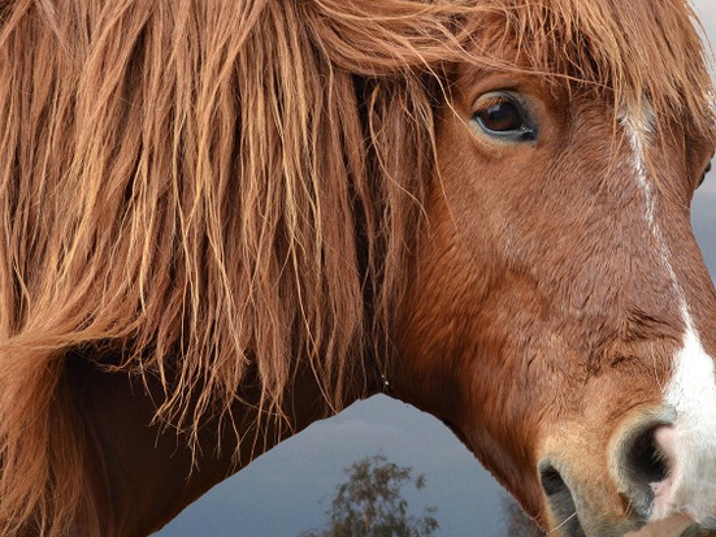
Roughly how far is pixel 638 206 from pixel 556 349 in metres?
0.43

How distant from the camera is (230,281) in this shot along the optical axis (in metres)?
3.45

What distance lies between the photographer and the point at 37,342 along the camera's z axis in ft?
10.8

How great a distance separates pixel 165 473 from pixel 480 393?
0.95 m

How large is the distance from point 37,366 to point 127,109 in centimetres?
76

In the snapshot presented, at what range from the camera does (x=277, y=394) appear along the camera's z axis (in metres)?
3.42

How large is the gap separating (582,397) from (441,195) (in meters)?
0.69

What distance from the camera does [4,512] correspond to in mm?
3260

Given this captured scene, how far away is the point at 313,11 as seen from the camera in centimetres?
362

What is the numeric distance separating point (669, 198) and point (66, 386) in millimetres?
1698

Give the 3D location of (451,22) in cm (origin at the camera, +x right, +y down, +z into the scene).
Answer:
(26, -70, 357)

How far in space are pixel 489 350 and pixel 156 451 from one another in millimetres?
1002

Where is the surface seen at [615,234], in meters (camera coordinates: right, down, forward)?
(0.66, -0.09, 3.23)

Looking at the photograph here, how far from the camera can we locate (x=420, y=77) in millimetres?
3509

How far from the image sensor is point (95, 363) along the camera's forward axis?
11.5 ft

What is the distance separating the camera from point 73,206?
136 inches

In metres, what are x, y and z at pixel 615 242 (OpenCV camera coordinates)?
(0.66, -0.07, 3.23)

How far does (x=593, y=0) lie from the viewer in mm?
3483
